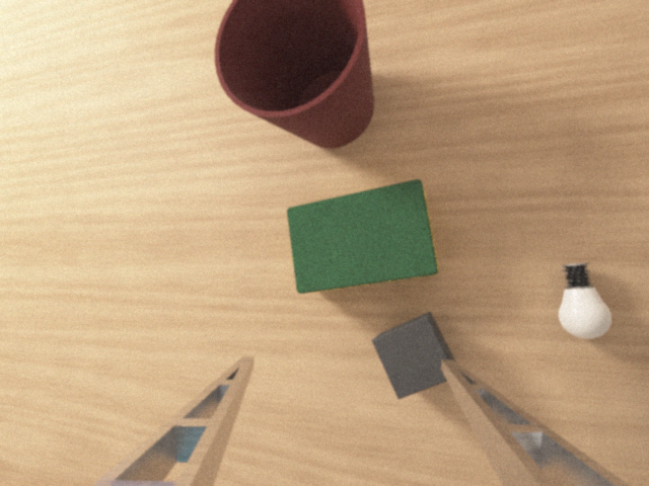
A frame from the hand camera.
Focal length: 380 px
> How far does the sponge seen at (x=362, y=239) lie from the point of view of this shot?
~23 cm.
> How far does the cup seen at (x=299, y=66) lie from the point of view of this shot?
~27 cm.
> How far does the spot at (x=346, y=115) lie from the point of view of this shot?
~22 cm.
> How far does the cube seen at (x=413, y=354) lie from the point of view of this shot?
~21 cm.
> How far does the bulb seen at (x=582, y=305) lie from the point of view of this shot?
~20 cm.
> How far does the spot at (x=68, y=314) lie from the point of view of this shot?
~35 cm.
